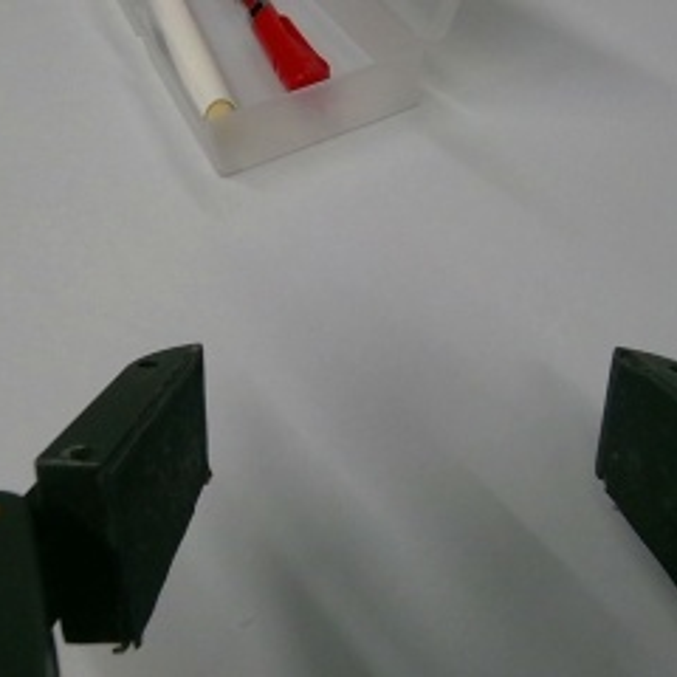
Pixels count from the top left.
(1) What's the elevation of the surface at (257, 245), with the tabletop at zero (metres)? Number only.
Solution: 0.00
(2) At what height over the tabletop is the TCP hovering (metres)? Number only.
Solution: 0.02
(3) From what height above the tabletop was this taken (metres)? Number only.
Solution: 0.12
